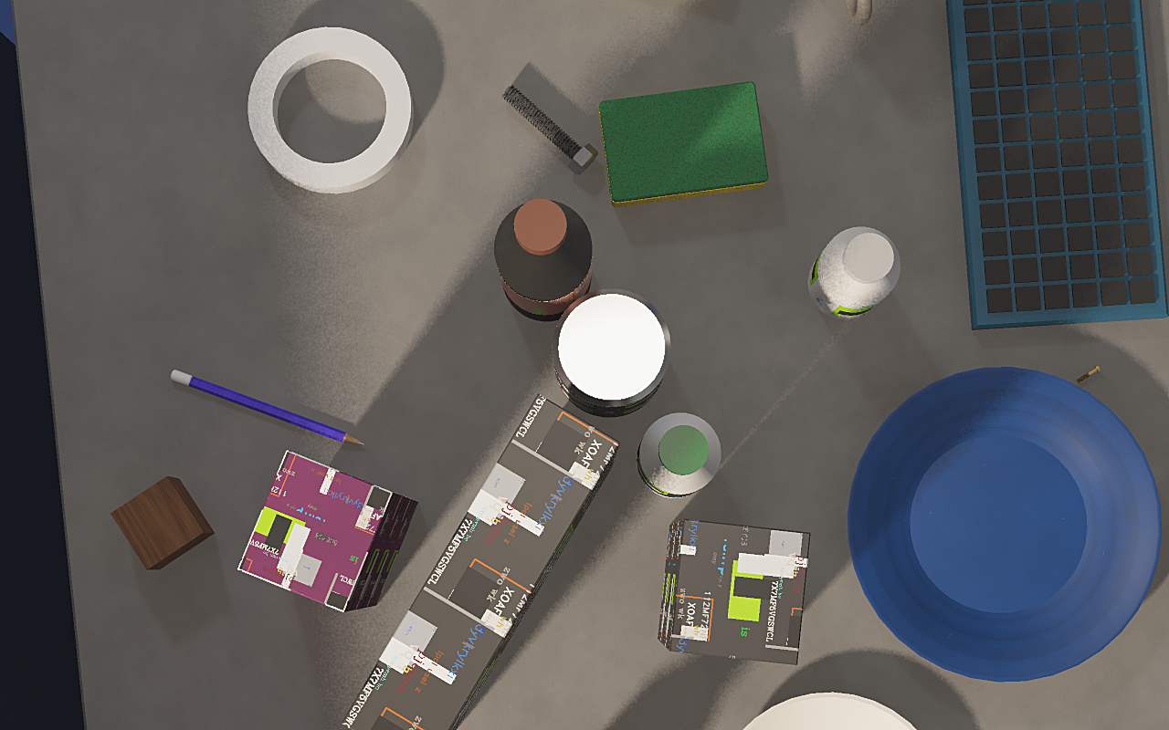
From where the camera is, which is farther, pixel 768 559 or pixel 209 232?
pixel 209 232

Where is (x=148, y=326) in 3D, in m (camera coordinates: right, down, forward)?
(-0.292, -0.026, 1.479)

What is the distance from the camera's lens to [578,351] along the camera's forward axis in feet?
4.49

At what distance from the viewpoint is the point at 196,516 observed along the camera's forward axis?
4.719 ft

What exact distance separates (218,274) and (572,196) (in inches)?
9.58

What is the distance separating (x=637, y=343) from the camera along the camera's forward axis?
136.8 cm

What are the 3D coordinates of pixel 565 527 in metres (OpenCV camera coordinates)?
(-0.010, 0.086, 1.164)

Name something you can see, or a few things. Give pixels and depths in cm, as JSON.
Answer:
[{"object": "box", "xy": [327, 535], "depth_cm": 126.0}]

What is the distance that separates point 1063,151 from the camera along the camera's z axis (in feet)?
4.83

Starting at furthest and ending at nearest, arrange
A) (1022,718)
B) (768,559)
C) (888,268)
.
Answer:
(1022,718), (888,268), (768,559)

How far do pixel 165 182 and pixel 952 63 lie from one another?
0.54m

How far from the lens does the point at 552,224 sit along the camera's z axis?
125.2cm

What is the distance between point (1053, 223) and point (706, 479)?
0.30 meters

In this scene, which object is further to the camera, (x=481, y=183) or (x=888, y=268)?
(x=481, y=183)

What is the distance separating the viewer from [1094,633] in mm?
1441

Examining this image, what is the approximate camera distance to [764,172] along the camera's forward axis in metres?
1.46

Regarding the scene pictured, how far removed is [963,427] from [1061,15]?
285 millimetres

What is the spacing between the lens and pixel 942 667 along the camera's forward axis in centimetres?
143.5
